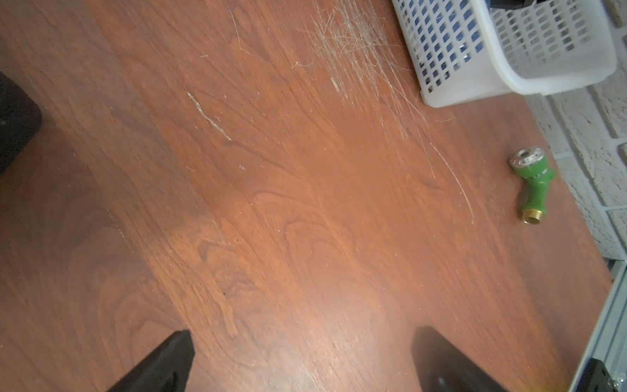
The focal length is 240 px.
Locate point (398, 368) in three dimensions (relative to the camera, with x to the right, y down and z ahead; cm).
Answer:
(8.8, 16.7, 24.6)

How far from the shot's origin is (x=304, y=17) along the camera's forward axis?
0.888 ft

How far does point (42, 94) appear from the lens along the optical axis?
169 mm

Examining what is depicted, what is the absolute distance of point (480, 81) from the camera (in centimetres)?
25.8

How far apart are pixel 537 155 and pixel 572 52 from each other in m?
0.16

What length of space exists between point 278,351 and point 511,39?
0.56 meters

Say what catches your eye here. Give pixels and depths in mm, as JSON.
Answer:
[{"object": "green hose fitting", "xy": [532, 182], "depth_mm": 367}]

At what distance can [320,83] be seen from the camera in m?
0.26

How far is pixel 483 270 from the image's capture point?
0.32m

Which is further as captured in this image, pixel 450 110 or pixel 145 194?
pixel 450 110

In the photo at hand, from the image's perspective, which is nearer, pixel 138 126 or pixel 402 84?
pixel 138 126

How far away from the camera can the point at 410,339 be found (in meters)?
0.26

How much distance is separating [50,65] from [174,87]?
0.271 feet

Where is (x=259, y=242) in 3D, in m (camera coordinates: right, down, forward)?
(-0.050, 0.040, 0.213)

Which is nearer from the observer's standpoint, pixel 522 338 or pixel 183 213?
pixel 183 213

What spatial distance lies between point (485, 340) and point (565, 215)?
0.28 meters

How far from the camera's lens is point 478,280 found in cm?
31.0

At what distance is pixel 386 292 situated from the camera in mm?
254
